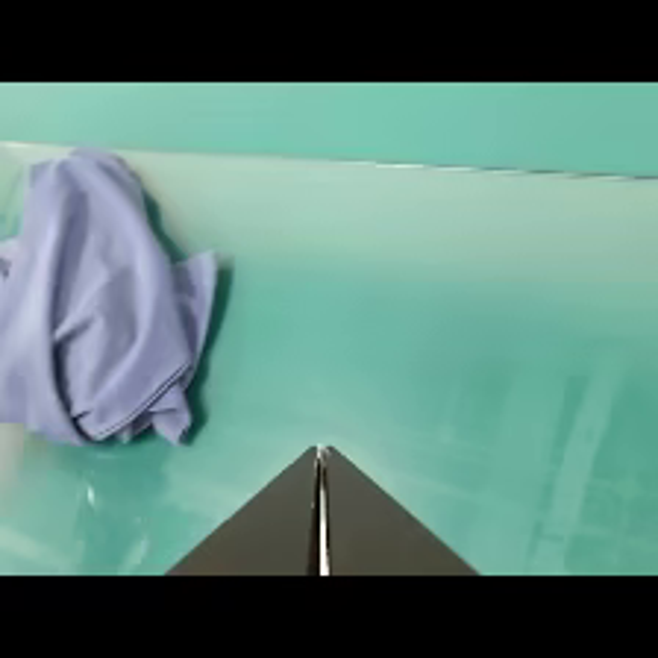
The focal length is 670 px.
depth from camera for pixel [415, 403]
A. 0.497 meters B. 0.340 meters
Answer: A
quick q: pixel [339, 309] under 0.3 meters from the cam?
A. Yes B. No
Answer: B
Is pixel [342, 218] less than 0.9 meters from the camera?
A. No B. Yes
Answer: B
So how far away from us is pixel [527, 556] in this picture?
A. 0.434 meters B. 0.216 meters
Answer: A
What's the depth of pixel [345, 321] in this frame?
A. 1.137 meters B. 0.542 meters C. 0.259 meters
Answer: B
